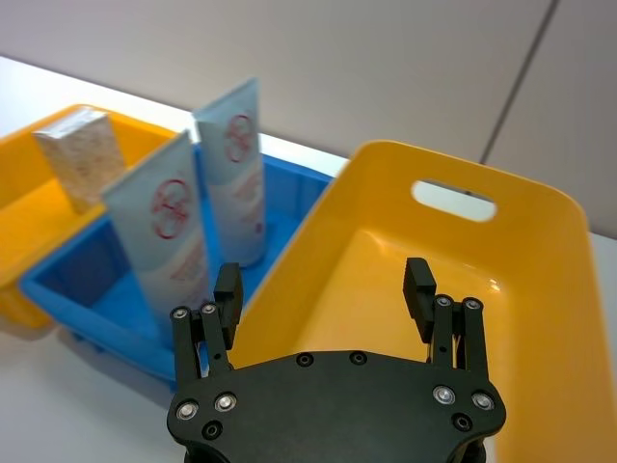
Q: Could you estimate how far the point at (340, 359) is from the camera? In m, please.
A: 0.122 m.
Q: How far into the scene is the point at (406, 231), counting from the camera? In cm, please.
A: 41.3 cm.
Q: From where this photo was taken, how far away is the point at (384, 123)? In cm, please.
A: 50.6 cm.
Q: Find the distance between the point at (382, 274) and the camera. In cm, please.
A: 39.2 cm.
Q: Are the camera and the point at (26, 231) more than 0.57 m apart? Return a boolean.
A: False
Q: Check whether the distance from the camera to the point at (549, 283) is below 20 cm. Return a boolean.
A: False
